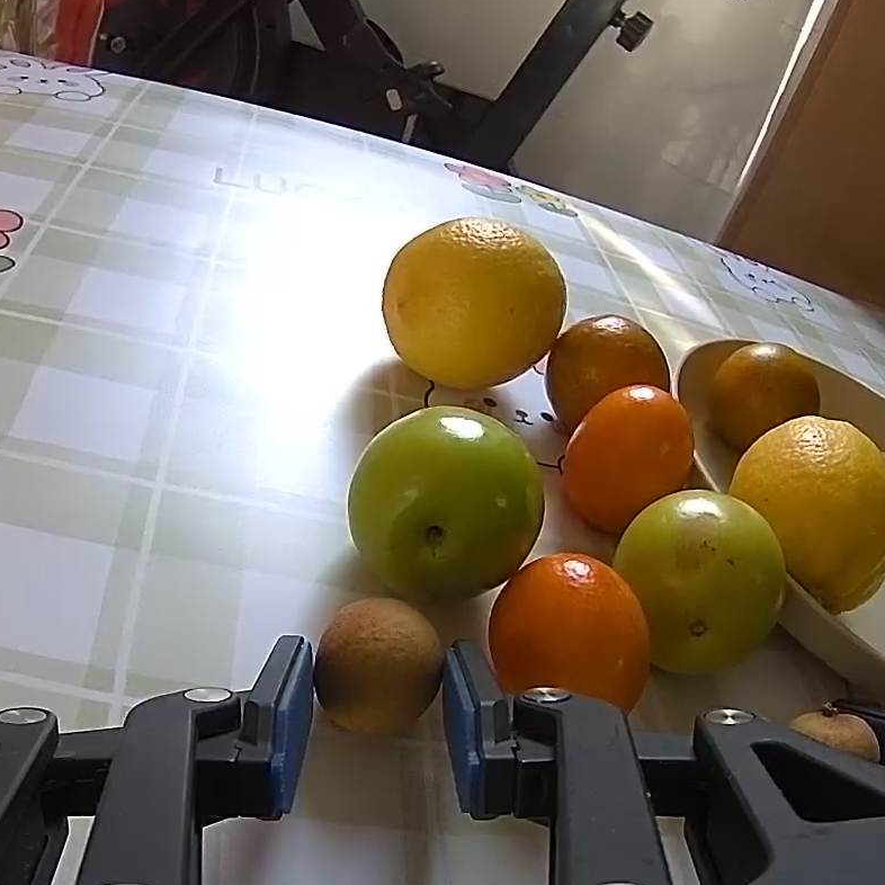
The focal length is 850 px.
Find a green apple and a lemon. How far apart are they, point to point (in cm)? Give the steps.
Green apple: pixel (448, 498), depth: about 17.3 cm
Lemon: pixel (474, 295), depth: about 23.7 cm
Difference in the image plane: about 5.6 cm
Depth difference = 23.7 - 17.3 = 6.4 cm
Straight-line distance = sqrt(difference in the image plane^2 + depth difference^2) = sqrt(5.6^2 + 6.4^2) = 8.5 cm
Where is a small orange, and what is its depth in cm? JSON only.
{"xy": [568, 625], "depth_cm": 16.2}
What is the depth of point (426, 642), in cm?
14.5
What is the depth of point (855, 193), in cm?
59.6
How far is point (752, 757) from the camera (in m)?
0.081
